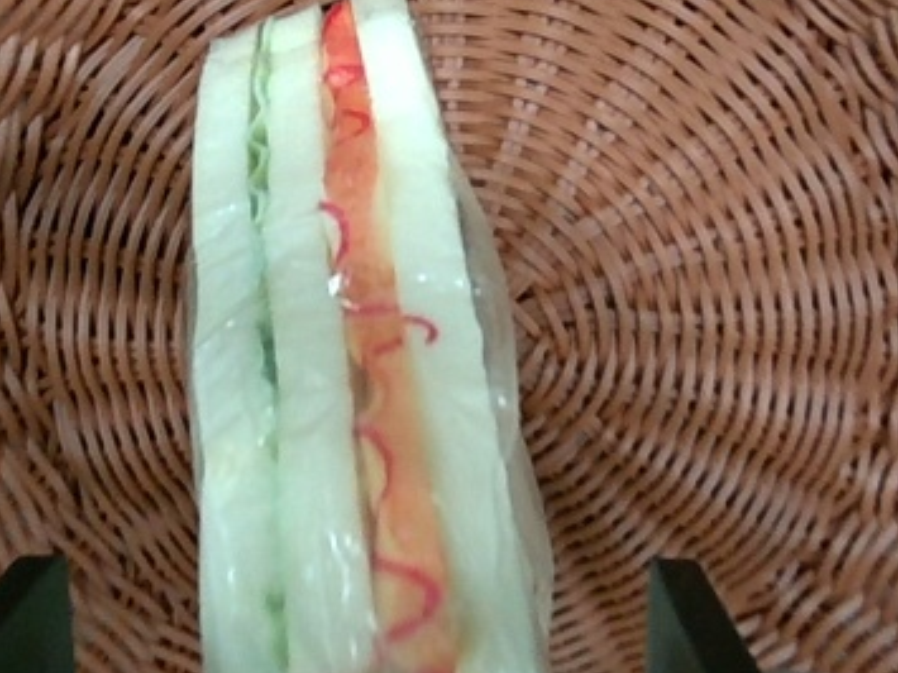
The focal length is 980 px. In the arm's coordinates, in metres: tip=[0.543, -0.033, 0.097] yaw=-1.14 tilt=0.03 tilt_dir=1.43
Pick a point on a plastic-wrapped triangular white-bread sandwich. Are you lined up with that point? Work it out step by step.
Plastic-wrapped triangular white-bread sandwich: at (357, 428)
Where the gripper would land: (366, 575)
Error right in the picture: about 0.000 m
Error up in the picture: about 0.029 m
Picture right, in the arm's axes = (cos(yaw), sin(yaw)) = (cos(-1.14), sin(-1.14)) = (0.418, -0.909)
Picture up, in the arm's axes = (-sin(yaw), cos(yaw)) = (0.909, 0.418)
Move = error right * picture right + error up * picture up = 0.000 * (0.418, -0.909) + 0.029 * (0.909, 0.418) = (0.026, 0.012) m
New position = tip + move = (0.543, -0.033) + (0.026, 0.012) = (0.569, -0.021) m
Distance to move = sqrt(0.026^2 + 0.012^2) = 0.029 m
Lined up (within 0.02 m)? 0.029 >= 0.02, so no
